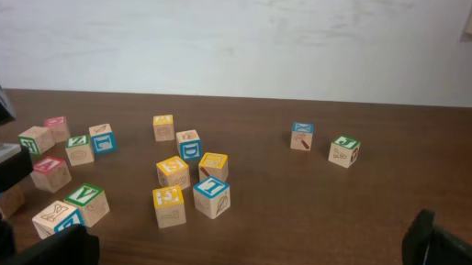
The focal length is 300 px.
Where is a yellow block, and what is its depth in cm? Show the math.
Location: (167, 195)
Endpoints: (154, 199), (181, 193)
Size in the image = sqrt((181 - 154)^2 + (199 - 193)^2) = 28 px
Real size ≈ 2.9 cm
Distance from the camera = focal length * real size / size in the image = 300 * 2.9 / 28 = 31.1 cm
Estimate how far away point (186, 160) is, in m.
0.43
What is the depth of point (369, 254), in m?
0.29
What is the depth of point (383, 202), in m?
0.36
